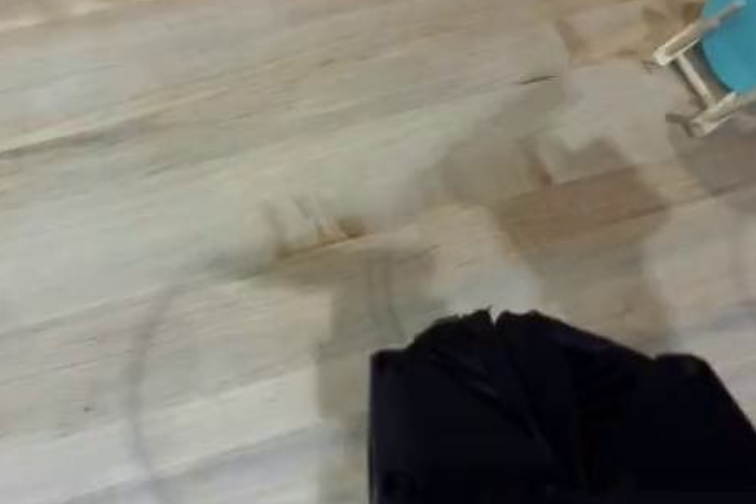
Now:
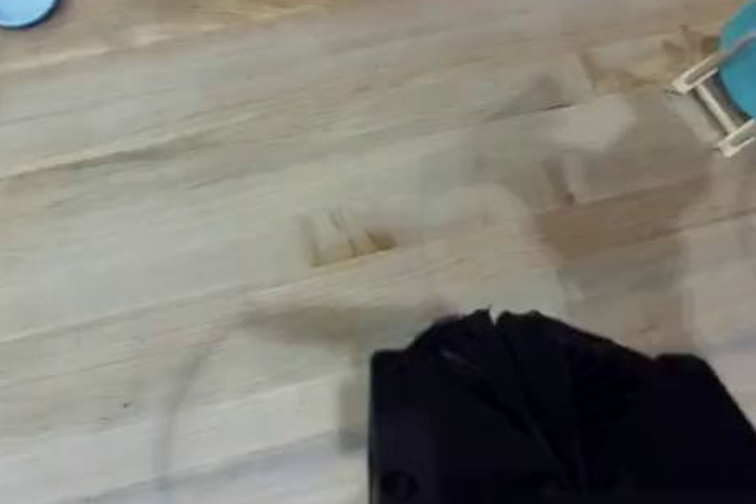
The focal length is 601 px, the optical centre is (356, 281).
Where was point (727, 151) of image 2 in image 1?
[706, 127]
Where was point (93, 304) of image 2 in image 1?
[45, 305]
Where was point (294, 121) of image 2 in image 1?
[254, 100]
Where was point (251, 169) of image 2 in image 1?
[209, 153]
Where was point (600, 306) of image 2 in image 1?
[575, 291]
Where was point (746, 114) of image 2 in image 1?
[728, 88]
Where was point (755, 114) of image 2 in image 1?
[736, 88]
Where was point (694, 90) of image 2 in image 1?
[674, 61]
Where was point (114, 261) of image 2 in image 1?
[65, 258]
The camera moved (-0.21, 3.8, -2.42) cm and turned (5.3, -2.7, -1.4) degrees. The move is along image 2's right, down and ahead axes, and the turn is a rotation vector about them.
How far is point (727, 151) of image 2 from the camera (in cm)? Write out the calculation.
In image 1: (706, 127)
Lens distortion: small
With the camera's turn undone = (706, 127) rotated by (-5.3, 2.7, 1.4) degrees = (741, 190)
Disparity in y = 190 - 151 = 39 px
Pixels from centre = 190 - 281 = -91 px
Depth = (focal length × move down - pixels from centre × move ahead) / disparity = (601 × 3.8 - (-91) × (-2.42)) / 39 = (2283.8 - 220.22) / 39 = 2063.58 / 39 = 52.9 cm
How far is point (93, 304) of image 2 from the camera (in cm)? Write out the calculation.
In image 1: (45, 305)
Lens distortion: small
With the camera's turn undone = (45, 305) rotated by (-5.3, 2.7, 1.4) degrees = (77, 353)
Disparity in y = 353 - 304 = 49 px
Pixels from centre = 353 - 281 = 72 px
Depth = (focal length × move down - pixels from centre × move ahead) / disparity = (601 × 3.8 - 72 × (-2.42)) / 49 = (2283.8 - (-174.24)) / 49 = 2458.04 / 49 = 50.2 cm
